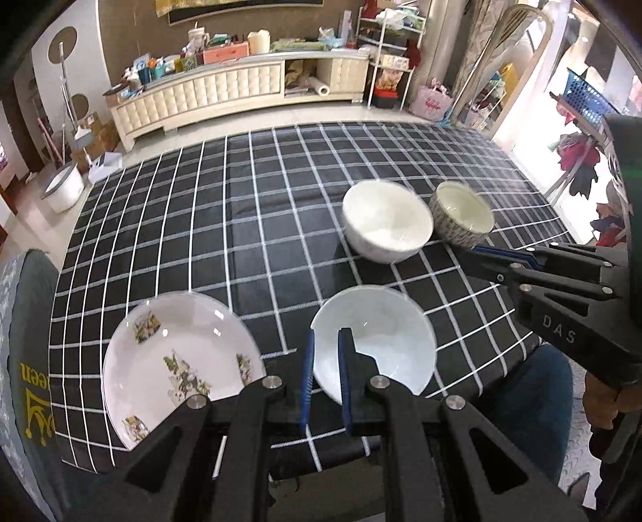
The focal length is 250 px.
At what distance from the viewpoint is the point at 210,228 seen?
30.3 cm

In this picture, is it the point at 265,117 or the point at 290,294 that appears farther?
the point at 265,117

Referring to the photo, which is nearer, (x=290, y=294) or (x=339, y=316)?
(x=339, y=316)

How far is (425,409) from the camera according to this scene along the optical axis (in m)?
0.066

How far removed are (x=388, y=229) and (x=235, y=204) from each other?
8.49 inches

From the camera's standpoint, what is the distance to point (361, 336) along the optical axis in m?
0.238

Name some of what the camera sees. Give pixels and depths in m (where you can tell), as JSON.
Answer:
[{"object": "grey cushioned seat", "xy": [28, 321]}, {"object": "patterned bowl", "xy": [462, 217]}, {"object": "black-and-white checked table", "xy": [201, 241], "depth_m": 0.292}, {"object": "larger white bowl", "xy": [385, 221], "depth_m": 0.314}, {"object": "plain white bowl", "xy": [385, 329], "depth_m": 0.236}]

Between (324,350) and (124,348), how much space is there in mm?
210

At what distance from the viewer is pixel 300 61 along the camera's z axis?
124.1 cm

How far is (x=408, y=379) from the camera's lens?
20.5cm

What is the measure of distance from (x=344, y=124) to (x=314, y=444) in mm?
565

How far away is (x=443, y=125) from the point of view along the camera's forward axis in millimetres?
552

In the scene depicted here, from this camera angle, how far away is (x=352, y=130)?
463mm

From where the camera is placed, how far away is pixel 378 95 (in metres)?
1.370

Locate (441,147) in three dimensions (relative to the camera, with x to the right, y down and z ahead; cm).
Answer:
(27.3, -28.4, 47.6)

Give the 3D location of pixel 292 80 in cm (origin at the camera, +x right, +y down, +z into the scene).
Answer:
(-22.0, -128.9, 130.9)

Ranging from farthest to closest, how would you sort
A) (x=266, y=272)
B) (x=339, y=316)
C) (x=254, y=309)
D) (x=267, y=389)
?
(x=266, y=272), (x=254, y=309), (x=339, y=316), (x=267, y=389)

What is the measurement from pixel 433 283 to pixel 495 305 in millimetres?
104
